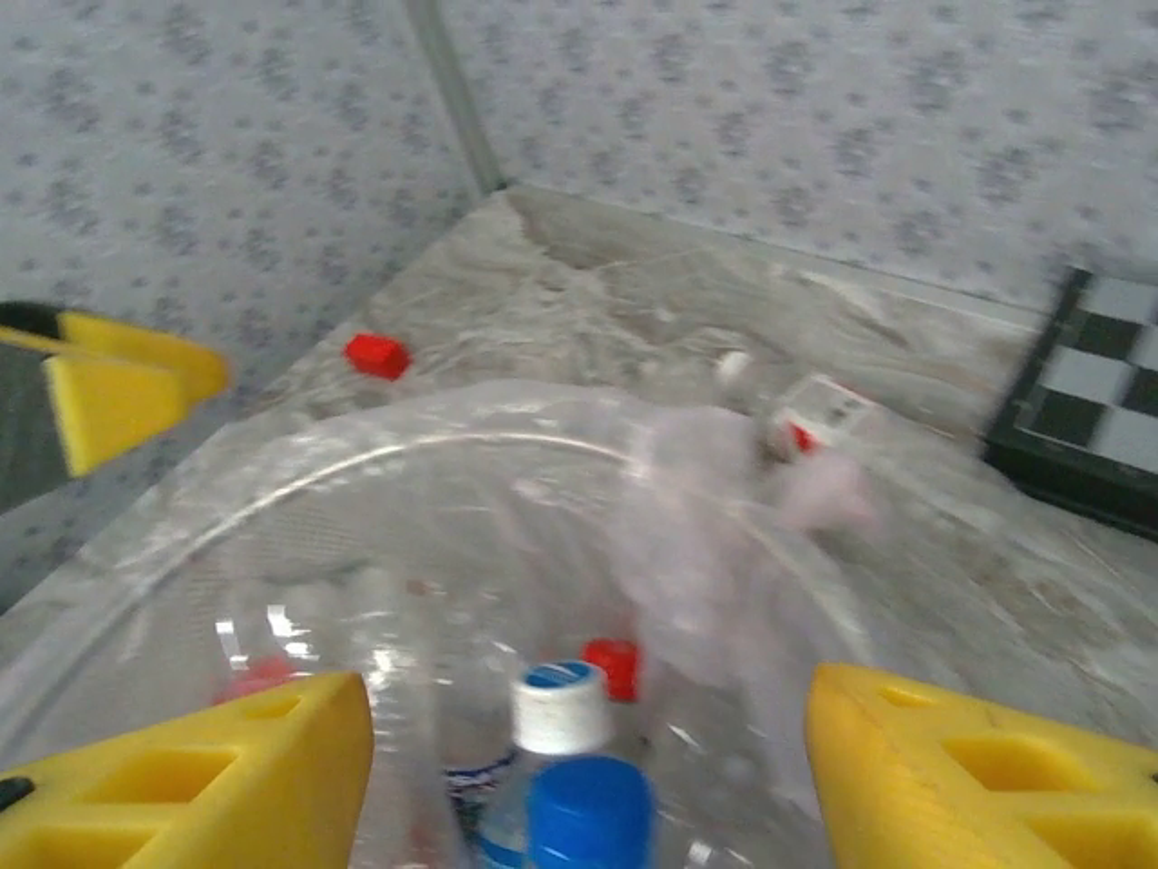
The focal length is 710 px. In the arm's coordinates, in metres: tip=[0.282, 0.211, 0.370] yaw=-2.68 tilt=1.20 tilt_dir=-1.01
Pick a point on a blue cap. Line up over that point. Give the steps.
Blue cap: pixel (588, 815)
Spot straight below the gripper: below the image
Gap right in the image ≈ -0.022 m
Gap up in the image ≈ 0.009 m
Image right, in the arm's axes = (cos(yaw), sin(yaw)) = (cos(-2.68), sin(-2.68)) = (-0.895, -0.445)
Image up, in the arm's axes = (-sin(yaw), cos(yaw)) = (0.445, -0.895)
Move = gap right * image right + gap up * image up = -0.022 * (-0.895, -0.445) + 0.009 * (0.445, -0.895) = (0.024, 0.002) m
Goal = tip + move = (0.282, 0.211) + (0.024, 0.002) = (0.306, 0.213) m
Distance to move = sqrt(0.024^2 + 0.002^2) = 0.024 m
Lined up already (within 0.02 m)? 0.024 >= 0.02, so no
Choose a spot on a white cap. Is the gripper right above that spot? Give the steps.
White cap: pixel (558, 706)
Spot straight below the gripper: below the image
Gap right in the image ≈ -0.042 m
Gap up in the image ≈ 0.052 m
Image right, in the arm's axes = (cos(yaw), sin(yaw)) = (cos(-2.68), sin(-2.68)) = (-0.895, -0.445)
Image up, in the arm's axes = (-sin(yaw), cos(yaw)) = (0.445, -0.895)
Move = gap right * image right + gap up * image up = -0.042 * (-0.895, -0.445) + 0.052 * (0.445, -0.895) = (0.061, -0.028) m
Goal = tip + move = (0.282, 0.211) + (0.061, -0.028) = (0.343, 0.183) m
Distance to move = sqrt(0.061^2 + (-0.028)^2) = 0.067 m
Lined up (within 0.02 m)? 0.067 >= 0.02, so no
